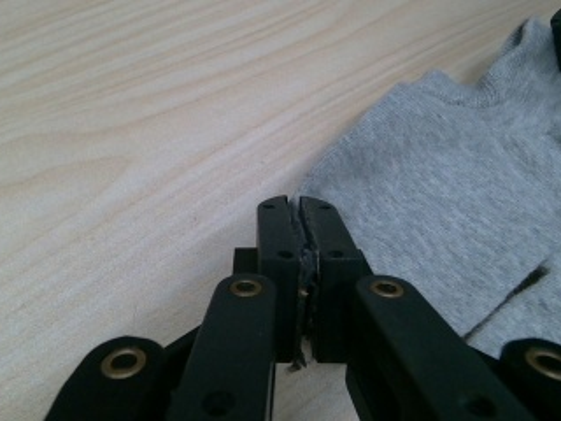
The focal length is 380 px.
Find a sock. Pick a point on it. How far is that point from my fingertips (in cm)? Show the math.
Where the fingertips would meet: at (293, 236), depth ~ 11.4 cm
Sock: at (458, 178), depth ~ 13.0 cm
Forward = object depth - fingertip depth = 13.0 - 11.4 = 1.6 cm
Right of the fingertips ~ 5.8 cm
Down from the fingertips ~ -1.9 cm
Total distance = sqrt(forward**2 + right**2 + down**2) = sqrt(1.6**2 + 5.8**2 + (-1.9)**2) = 6.3 cm
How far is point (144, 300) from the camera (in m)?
0.112
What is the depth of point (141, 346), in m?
0.063
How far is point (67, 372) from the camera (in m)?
0.101
